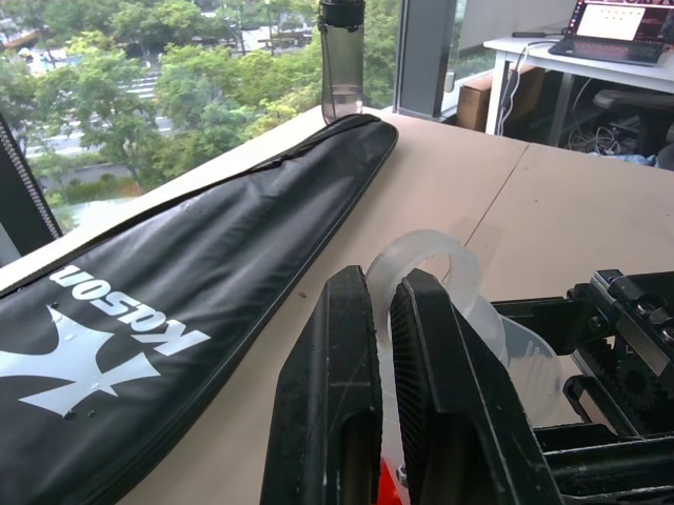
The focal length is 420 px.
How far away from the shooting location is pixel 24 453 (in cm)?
22.0

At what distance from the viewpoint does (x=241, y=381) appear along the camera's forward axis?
0.290 m

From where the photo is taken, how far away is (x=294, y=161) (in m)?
0.461

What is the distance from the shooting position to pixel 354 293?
80mm

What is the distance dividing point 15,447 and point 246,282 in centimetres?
17.2

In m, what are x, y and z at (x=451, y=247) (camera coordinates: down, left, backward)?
(-0.002, -0.028, -0.105)

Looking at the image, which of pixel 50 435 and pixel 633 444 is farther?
pixel 50 435

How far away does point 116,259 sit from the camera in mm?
327

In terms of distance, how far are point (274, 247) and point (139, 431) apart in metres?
0.180

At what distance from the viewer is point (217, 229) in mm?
367

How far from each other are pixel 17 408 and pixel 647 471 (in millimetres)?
300

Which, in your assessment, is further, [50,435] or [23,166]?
[23,166]

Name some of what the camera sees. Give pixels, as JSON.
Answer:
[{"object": "plunger", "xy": [427, 258]}]

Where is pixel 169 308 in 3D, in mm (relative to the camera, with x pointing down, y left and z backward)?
(40, 126, -301)

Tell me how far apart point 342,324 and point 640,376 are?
11.6 cm

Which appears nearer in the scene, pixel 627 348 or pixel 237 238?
pixel 627 348

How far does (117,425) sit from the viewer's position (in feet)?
0.779

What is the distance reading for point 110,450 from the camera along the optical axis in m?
0.229
